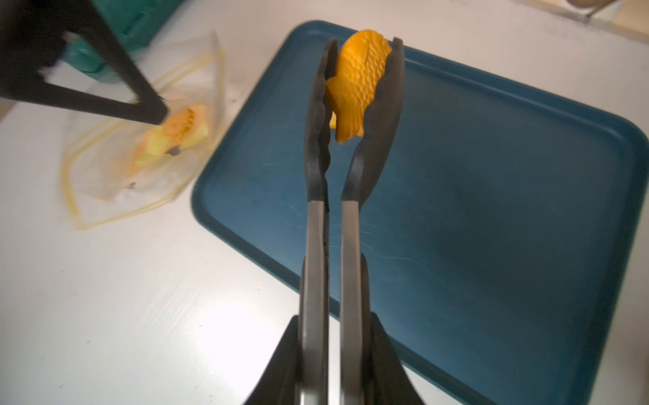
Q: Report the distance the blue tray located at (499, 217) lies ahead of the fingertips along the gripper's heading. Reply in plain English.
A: Moving straight along its axis, the tool tip reaches the level of the blue tray located at (499, 217) after 0.118 meters.
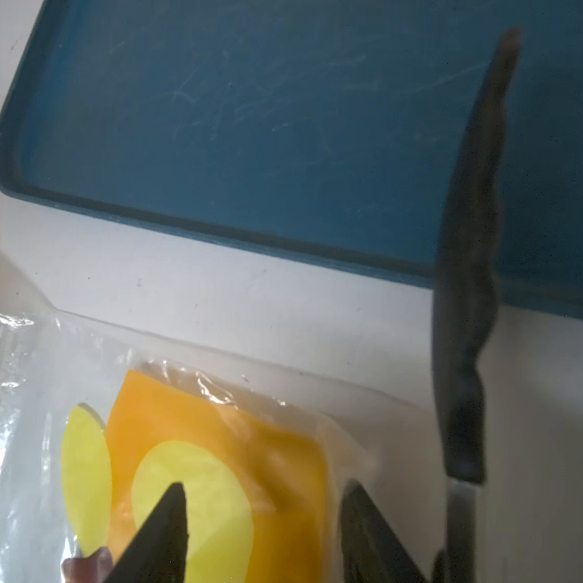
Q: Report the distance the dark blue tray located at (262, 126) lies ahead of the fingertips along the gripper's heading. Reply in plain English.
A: Moving straight along its axis, the tool tip reaches the level of the dark blue tray located at (262, 126) after 0.092 meters.
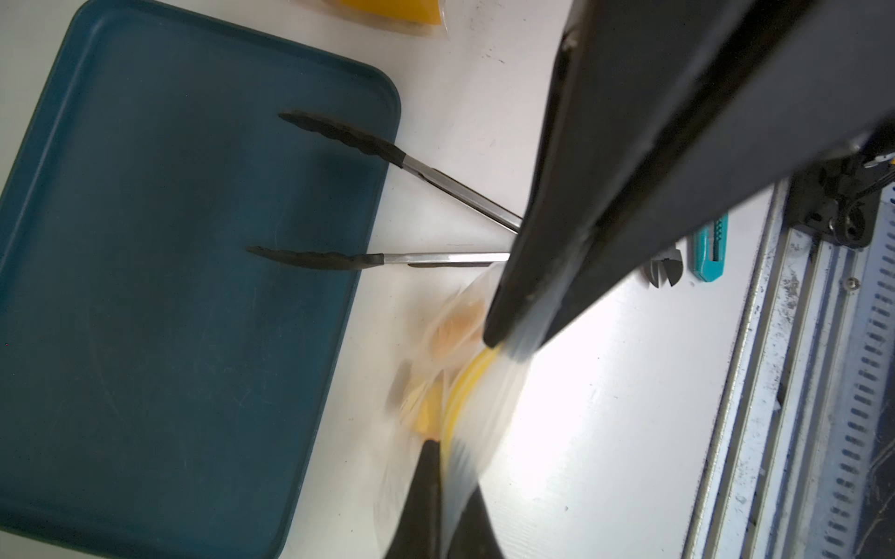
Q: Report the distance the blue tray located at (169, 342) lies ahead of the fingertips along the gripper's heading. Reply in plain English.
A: Moving straight along its axis, the tool tip reaches the level of the blue tray located at (169, 342) after 0.128 meters.
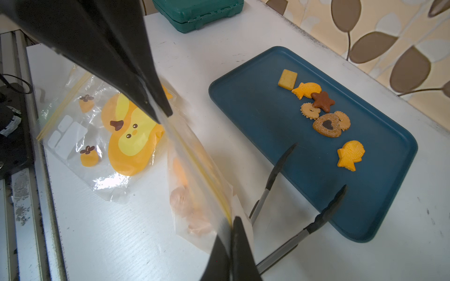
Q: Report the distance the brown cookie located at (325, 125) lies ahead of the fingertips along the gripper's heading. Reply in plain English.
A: Moving straight along its axis, the tool tip reaches the level of the brown cookie located at (325, 125) after 0.237 meters.
